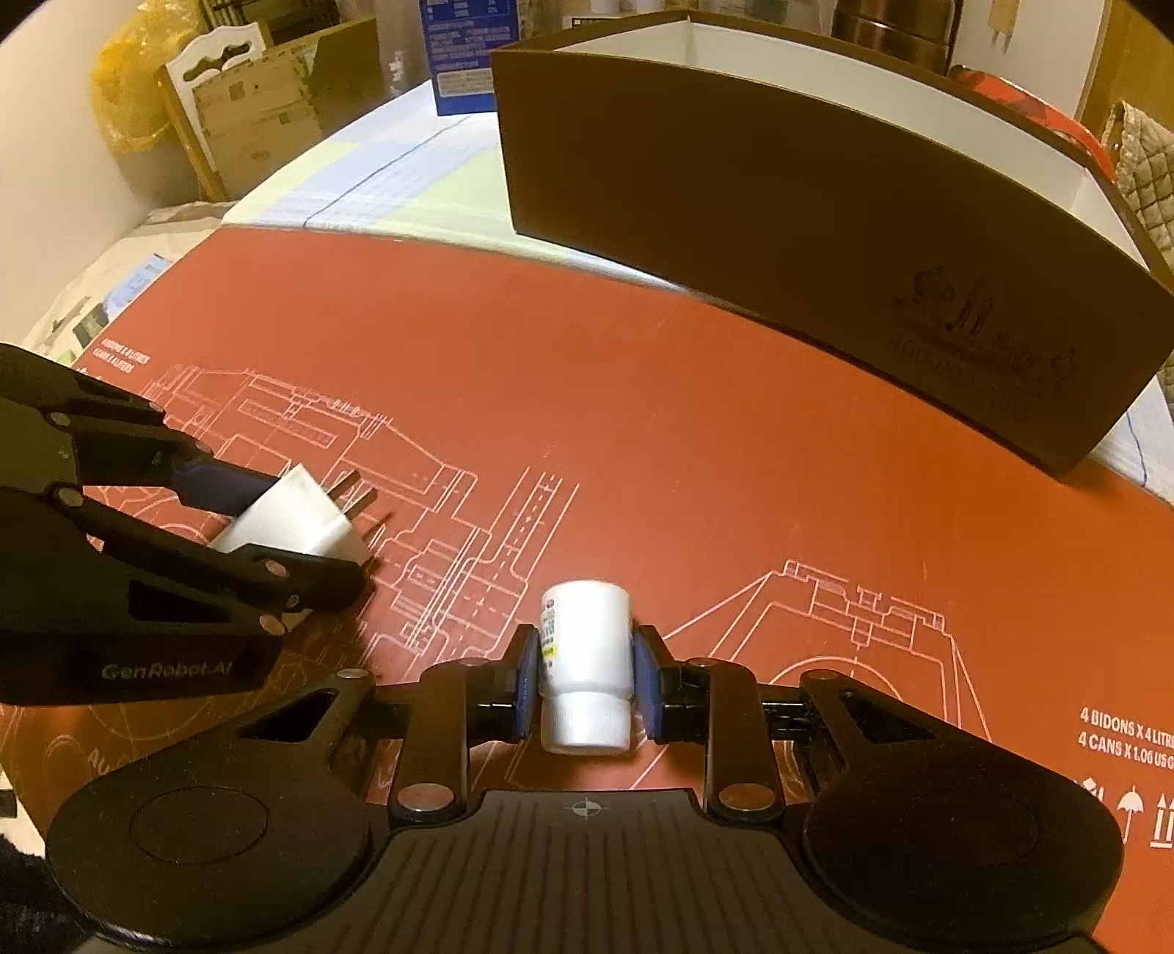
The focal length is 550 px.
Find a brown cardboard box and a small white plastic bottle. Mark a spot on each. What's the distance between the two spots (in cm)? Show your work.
Brown cardboard box: pixel (808, 213), depth ≈ 19.3 cm
Small white plastic bottle: pixel (585, 665), depth ≈ 12.7 cm
Offset in the image plane ≈ 18.5 cm
Depth offset = 19.3 − 12.7 = 6.6 cm
Distance = √(offset in the image plane² + depth offset²) = √(18.5² + 6.6²) = 19.6 cm
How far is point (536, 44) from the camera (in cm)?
21.7
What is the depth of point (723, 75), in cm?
16.0
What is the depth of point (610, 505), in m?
0.20
